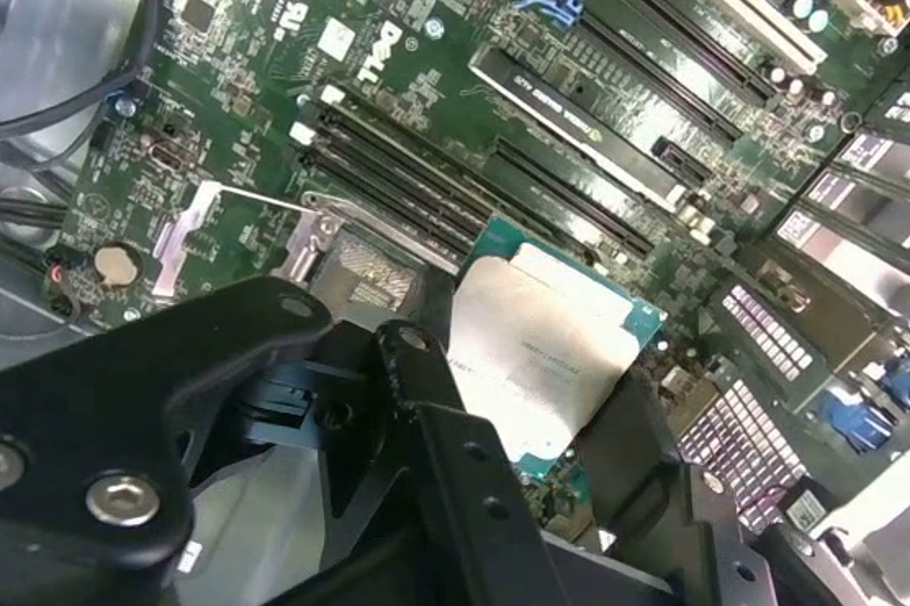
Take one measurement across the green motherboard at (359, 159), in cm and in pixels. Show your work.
Real size: about 33.9 cm
Endpoints: (89, 159), (824, 159)
Size in pixels = 824 - 89 = 735 px
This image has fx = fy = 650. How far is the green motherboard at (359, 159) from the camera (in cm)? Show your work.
Distance from the camera = focal length * real size / size in pixels = 650 * 33.9 / 735 = 30.0 cm
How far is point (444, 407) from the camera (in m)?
0.095
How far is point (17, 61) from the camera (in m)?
0.288
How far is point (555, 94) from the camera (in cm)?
22.0
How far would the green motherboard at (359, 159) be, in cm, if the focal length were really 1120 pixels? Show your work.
Distance from the camera = focal length * real size / size in pixels = 1120 * 33.9 / 735 = 51.7 cm
